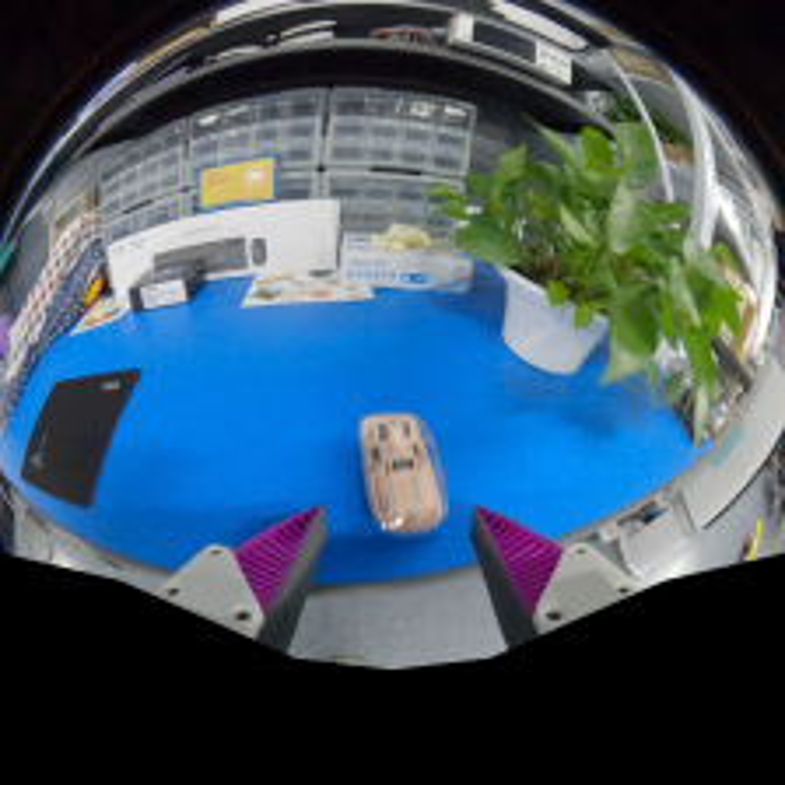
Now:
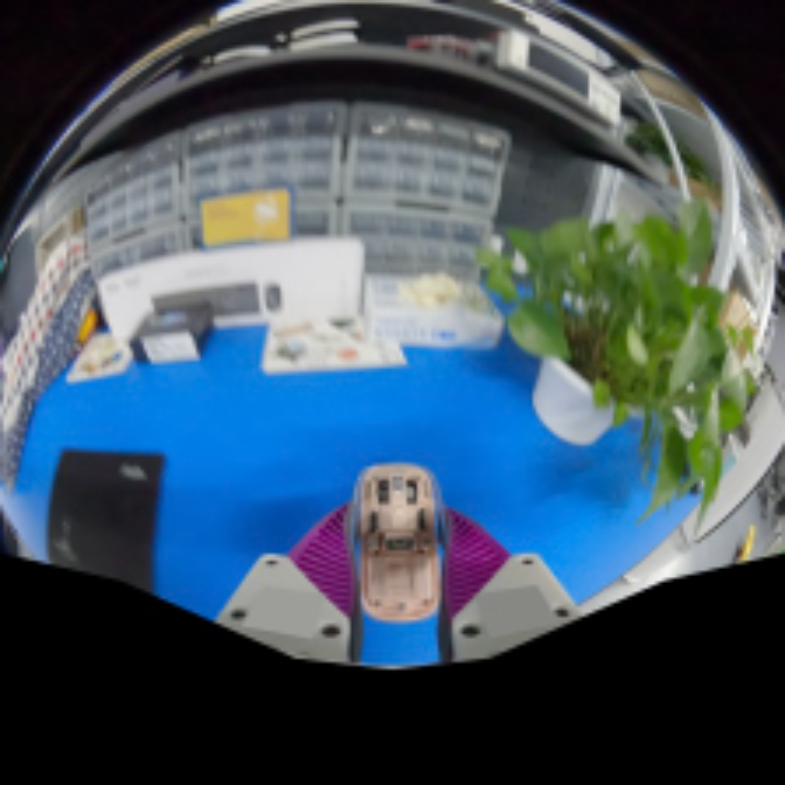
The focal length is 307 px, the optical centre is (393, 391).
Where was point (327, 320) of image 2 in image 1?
[307, 272]
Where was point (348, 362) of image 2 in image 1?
[319, 300]
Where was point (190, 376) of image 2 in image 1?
[179, 318]
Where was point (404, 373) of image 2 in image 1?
[375, 312]
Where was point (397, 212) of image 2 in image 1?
[373, 176]
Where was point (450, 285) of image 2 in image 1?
[419, 233]
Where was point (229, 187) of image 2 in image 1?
[225, 160]
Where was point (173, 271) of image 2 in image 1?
[173, 231]
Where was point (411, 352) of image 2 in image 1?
[382, 293]
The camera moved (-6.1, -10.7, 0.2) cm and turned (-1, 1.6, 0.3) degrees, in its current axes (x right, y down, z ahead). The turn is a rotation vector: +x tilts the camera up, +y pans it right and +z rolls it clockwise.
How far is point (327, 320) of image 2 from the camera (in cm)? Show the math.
Same point in image 1: (307, 272)
Lens distortion: too large to triangulate
Depth by eye ≈ 51.6 cm
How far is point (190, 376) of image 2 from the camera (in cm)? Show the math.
Same point in image 1: (179, 318)
Lens distortion: too large to triangulate
Depth by eye ≈ 38.7 cm
